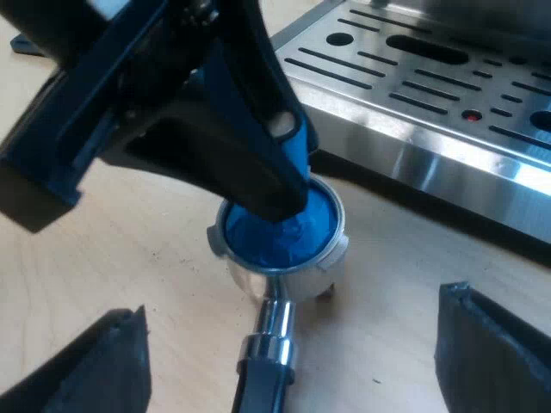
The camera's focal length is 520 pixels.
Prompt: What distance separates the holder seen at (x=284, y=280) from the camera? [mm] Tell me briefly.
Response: Looks like 226 millimeters.

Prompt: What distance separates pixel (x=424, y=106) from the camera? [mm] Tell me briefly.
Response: Looks like 307 millimeters.

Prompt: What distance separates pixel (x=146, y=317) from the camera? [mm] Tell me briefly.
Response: Looks like 287 millimeters.

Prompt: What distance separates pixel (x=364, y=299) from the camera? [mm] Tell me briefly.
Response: Looks like 283 millimeters.

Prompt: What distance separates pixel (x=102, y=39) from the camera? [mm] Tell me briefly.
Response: Looks like 137 millimeters.

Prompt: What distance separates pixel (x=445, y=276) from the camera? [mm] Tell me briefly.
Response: Looks like 290 millimeters.

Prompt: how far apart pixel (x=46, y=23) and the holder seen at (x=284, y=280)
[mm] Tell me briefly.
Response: Just about 131 millimeters.

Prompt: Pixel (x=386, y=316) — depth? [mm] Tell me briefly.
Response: 275 millimeters.

